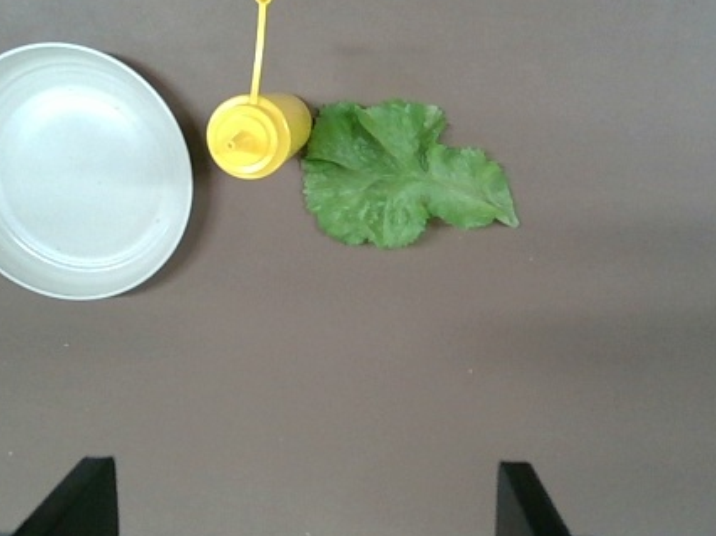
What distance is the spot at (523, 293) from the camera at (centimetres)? 52.3 cm
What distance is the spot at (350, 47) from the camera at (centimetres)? 48.0 cm
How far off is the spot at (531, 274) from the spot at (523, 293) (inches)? 0.6 in
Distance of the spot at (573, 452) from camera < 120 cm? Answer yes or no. yes
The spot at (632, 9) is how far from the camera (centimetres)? 46.2 cm
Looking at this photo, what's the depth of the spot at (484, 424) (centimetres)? 55.5 cm
